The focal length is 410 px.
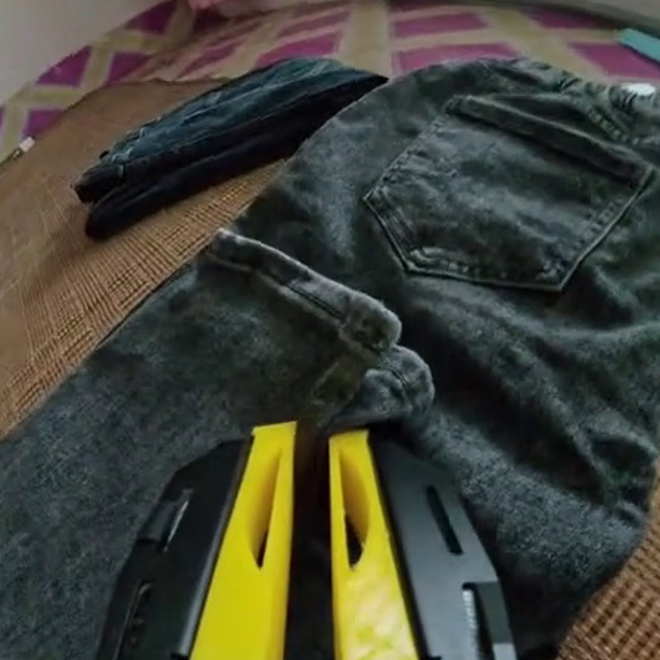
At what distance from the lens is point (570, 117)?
290 mm

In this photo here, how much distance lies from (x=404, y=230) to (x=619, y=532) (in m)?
0.199

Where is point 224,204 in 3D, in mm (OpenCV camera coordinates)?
(-99, -123, 390)

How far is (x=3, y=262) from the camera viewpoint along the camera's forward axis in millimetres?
546

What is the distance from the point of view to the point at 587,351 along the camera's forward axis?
0.175m

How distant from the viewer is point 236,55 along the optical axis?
3.086 ft

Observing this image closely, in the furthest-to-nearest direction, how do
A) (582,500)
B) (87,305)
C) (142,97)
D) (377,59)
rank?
(142,97) → (377,59) → (87,305) → (582,500)

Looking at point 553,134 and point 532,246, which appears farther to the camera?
point 553,134

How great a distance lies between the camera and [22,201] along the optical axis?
2.425 ft

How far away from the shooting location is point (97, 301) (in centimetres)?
35.8

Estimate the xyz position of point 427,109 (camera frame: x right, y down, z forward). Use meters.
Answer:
(0.084, -0.195, 0.340)

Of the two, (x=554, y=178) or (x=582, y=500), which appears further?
(x=554, y=178)

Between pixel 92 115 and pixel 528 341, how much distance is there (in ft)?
4.433

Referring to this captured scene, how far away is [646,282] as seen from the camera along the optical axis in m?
0.195

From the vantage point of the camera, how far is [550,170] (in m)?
0.265

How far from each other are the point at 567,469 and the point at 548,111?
0.965ft

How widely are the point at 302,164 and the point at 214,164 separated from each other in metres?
0.140

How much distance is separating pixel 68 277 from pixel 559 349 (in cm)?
46.6

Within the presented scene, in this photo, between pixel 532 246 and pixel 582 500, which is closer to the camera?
pixel 582 500

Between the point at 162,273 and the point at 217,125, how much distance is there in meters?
0.185

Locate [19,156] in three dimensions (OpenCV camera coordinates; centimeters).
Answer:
(-103.8, -65.5, 115.8)

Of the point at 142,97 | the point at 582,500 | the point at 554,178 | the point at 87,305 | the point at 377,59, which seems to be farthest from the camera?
the point at 142,97

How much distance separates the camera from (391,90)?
1.148 ft
